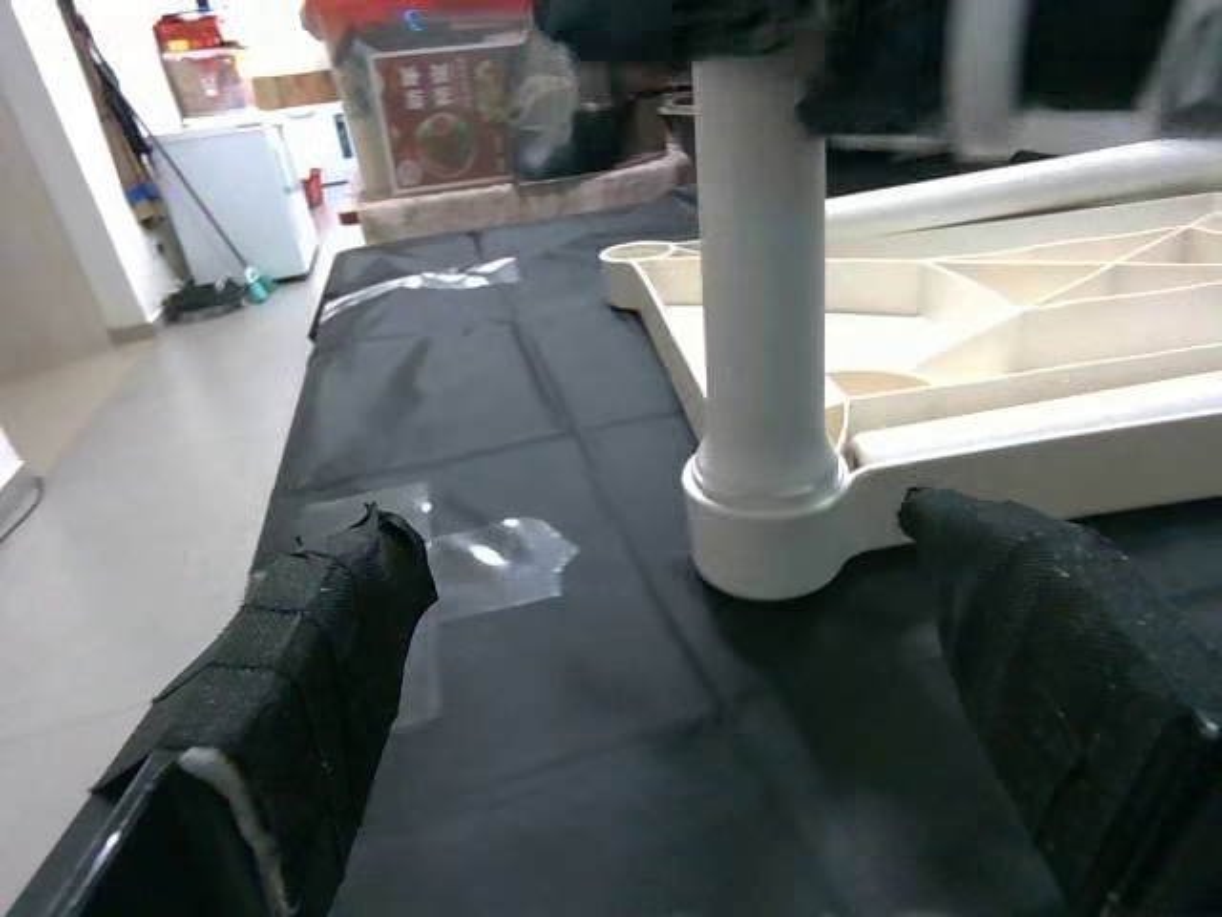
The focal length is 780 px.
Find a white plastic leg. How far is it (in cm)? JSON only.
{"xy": [766, 469], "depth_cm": 23.8}
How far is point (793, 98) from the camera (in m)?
0.19
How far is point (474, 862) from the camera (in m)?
0.19
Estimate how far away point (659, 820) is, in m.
0.19
